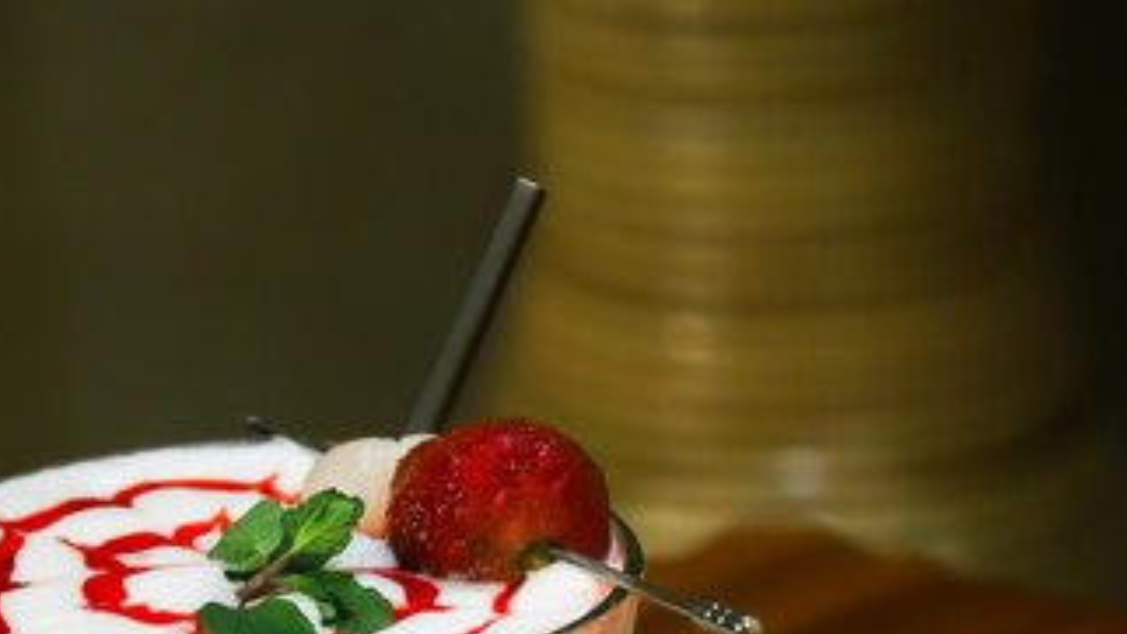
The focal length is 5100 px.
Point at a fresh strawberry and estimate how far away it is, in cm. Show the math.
Position in the image: (495, 499)
Edges: (390, 513), (603, 485)
Span in the image = √((603 − 390)² + (513 − 485)²) = 215 px
Real span ≈ 2.6 cm
Distance from the camera = focal length × real span / span in the image = 5100 × 2.6 / 215 = 61.7 cm
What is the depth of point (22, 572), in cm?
62.4
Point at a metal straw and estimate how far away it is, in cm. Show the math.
Position in the image: (477, 309)
Edges: (421, 432), (533, 183)
Span in the image = √((533 − 421)² + (432 − 183)²) = 273 px
Real span ≈ 3.5 cm
Distance from the camera = focal length × real span / span in the image = 5100 × 3.5 / 273 = 65.4 cm
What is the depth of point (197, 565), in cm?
62.4
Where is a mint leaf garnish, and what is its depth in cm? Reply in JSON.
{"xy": [288, 572], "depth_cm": 60.8}
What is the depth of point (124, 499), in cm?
65.4
